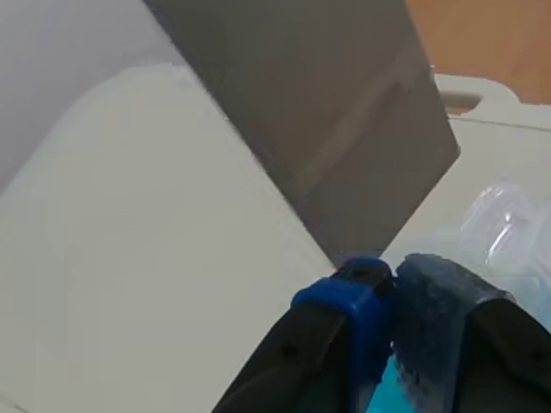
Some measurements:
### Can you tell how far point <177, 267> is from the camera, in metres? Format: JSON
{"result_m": 0.391}

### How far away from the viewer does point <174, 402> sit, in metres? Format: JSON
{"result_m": 0.334}

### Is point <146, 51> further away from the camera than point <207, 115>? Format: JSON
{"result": true}

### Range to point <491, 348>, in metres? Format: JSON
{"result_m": 0.088}

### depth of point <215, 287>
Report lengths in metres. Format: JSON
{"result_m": 0.371}

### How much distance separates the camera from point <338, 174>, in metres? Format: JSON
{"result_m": 0.131}

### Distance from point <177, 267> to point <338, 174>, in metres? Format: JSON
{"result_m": 0.274}

